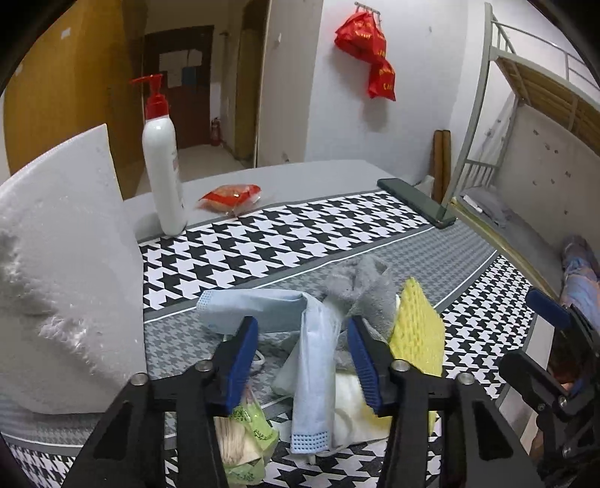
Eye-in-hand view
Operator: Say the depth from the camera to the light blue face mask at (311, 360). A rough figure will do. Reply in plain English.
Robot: The camera sees the light blue face mask at (311, 360) at a depth of 11 cm.
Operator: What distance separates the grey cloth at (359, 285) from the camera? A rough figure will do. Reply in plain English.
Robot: From the viewpoint of this photo, the grey cloth at (359, 285) is 18 cm away.
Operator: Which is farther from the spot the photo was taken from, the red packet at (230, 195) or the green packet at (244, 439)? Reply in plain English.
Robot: Checking the red packet at (230, 195) against the green packet at (244, 439), the farther from the camera turns out to be the red packet.
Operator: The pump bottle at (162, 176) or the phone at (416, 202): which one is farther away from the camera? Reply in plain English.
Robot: Between the pump bottle at (162, 176) and the phone at (416, 202), the greater distance from the camera belongs to the phone.
